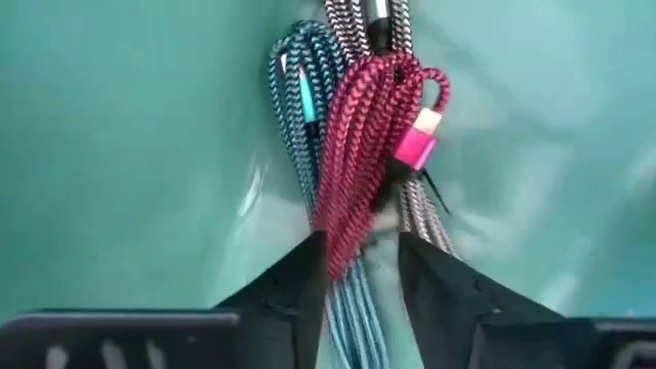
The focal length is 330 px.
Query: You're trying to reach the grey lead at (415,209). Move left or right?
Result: Easy: right.
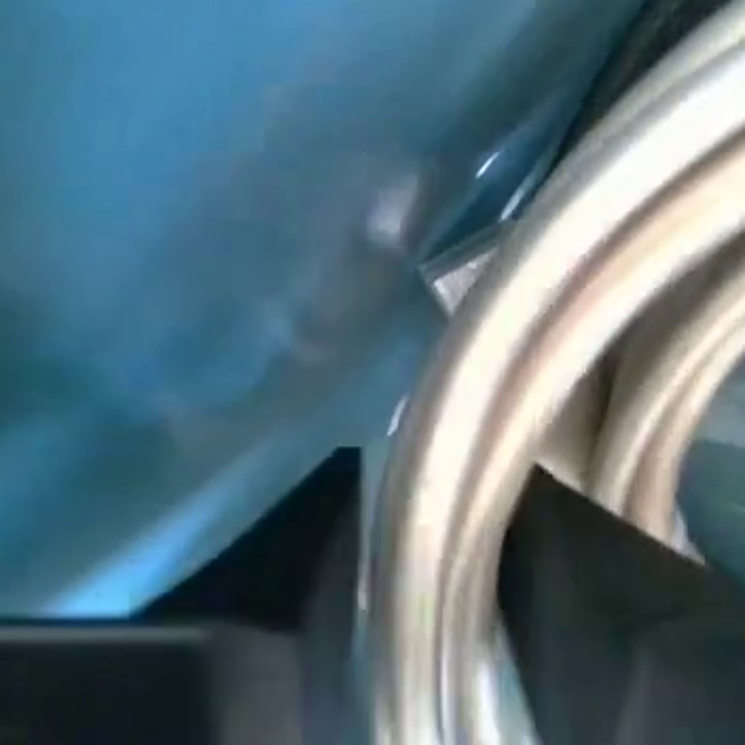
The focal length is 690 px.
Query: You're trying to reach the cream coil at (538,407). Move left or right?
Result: Easy: right.
